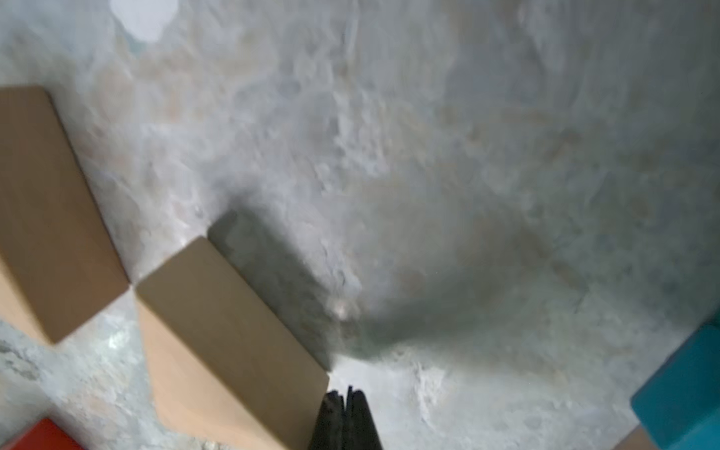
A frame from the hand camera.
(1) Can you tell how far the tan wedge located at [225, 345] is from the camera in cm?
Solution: 7.9
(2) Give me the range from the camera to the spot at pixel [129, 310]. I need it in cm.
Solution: 10.6
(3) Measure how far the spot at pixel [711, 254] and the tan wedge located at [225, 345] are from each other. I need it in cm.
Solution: 11.6
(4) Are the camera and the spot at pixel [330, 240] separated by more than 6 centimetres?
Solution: Yes
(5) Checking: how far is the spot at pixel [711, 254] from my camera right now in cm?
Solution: 8.3
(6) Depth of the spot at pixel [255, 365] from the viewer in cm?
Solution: 8.3
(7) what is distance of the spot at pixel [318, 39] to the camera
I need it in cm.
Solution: 7.6
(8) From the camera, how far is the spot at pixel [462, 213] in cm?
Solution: 8.5
